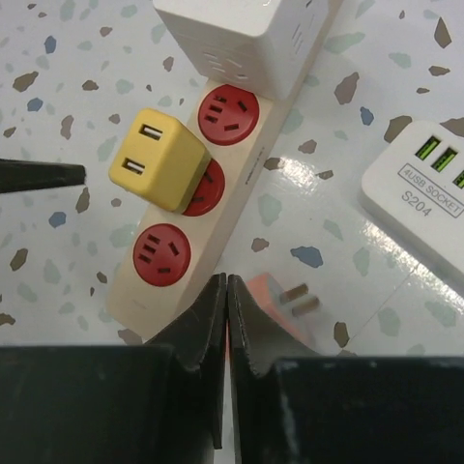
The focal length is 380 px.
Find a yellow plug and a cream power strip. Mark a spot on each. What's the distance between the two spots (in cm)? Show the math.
Yellow plug: at (160, 161), depth ≈ 17.3 cm
Cream power strip: at (452, 205), depth ≈ 17.6 cm
Offset in the image plane ≈ 13.7 cm
Depth offset = 17.6 - 17.3 = 0.3 cm
Straight-line distance = √(offset in the image plane² + depth offset²) = √(13.7² + 0.3²) = 13.7 cm
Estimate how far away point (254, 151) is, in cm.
21.7
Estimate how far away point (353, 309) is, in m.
0.213
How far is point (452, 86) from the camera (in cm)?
21.0
